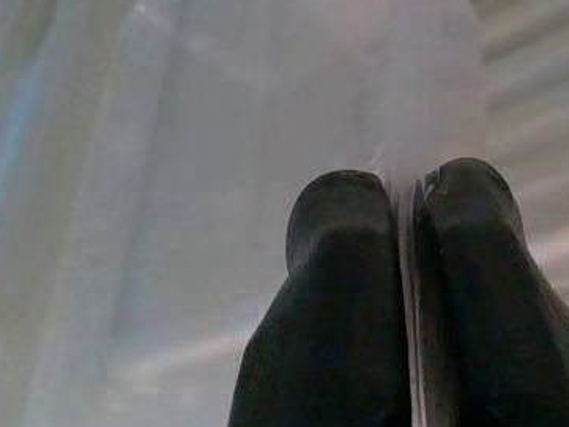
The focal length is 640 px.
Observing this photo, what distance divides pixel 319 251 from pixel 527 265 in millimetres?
24

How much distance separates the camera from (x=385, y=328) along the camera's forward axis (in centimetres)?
6.5

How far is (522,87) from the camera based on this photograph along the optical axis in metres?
0.323

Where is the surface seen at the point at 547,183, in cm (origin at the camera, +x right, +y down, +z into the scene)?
(12.6, -1.4, 29.4)

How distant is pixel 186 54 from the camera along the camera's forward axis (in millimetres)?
202

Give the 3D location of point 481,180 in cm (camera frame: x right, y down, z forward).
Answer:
(2.9, -0.5, 9.1)

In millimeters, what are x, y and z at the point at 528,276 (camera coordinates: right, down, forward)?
(27, 7, 69)

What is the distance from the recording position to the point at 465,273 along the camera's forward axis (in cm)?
6.9

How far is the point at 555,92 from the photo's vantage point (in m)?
0.308

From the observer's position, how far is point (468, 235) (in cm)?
7.4

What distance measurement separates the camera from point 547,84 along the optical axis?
31.3 cm

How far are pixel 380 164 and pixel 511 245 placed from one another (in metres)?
0.025

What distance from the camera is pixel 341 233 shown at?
76 mm

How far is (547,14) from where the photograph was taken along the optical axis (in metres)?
0.329
